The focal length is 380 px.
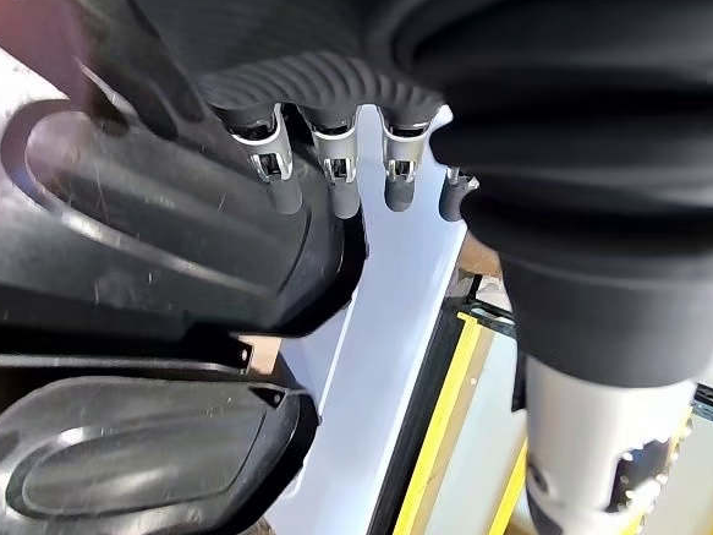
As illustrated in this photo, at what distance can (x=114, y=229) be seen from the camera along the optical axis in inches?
7.77

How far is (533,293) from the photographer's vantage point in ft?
0.197

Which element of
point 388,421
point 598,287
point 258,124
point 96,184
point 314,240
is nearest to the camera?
point 598,287

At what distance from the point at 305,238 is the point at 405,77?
238 mm

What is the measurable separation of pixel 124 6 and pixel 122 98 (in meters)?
0.039

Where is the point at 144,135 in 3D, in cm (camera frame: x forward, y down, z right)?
(20.1, -6.6, -10.7)

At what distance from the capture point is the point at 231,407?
290 millimetres

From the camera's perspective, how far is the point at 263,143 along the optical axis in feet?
0.438

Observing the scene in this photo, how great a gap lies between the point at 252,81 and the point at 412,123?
0.060 meters

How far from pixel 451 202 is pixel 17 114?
18.0 centimetres

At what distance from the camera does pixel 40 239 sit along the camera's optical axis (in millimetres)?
174

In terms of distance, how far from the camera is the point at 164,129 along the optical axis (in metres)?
0.207

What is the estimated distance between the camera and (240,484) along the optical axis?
1.042 ft

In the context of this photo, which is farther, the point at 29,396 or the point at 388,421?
the point at 388,421

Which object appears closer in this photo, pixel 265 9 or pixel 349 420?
pixel 265 9

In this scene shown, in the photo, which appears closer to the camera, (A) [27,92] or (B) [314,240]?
(A) [27,92]

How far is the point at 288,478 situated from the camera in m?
0.349

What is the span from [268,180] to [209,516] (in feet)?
0.922

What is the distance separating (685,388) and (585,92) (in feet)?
0.145

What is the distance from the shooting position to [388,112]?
0.126 m

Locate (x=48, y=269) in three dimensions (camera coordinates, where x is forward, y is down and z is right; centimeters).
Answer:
(17.8, 0.1, -14.0)

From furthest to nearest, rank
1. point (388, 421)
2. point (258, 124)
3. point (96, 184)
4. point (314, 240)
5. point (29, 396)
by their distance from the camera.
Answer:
point (388, 421) > point (314, 240) > point (96, 184) > point (29, 396) > point (258, 124)

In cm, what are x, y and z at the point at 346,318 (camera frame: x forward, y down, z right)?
(37.3, 5.1, -1.0)
